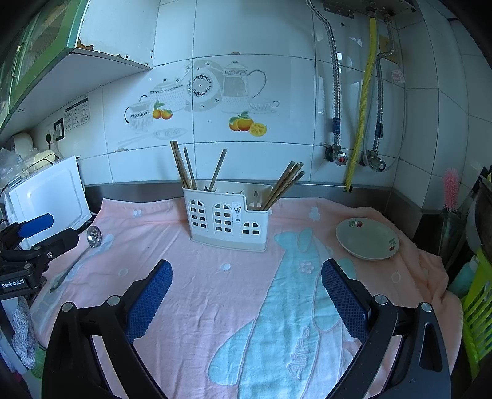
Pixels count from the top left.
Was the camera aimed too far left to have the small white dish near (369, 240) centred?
yes
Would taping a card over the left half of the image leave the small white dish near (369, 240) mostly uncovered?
yes
